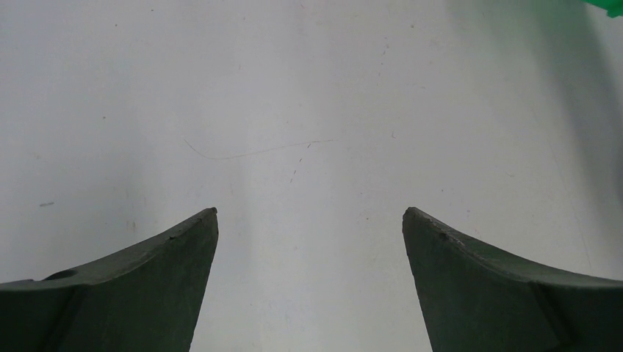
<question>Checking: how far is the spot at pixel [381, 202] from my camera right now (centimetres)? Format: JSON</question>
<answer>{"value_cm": 35.7}</answer>
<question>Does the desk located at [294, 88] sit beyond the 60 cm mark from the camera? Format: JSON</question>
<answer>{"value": false}</answer>
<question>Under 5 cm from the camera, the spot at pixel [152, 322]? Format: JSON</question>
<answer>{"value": false}</answer>
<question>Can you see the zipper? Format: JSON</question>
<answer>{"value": false}</answer>
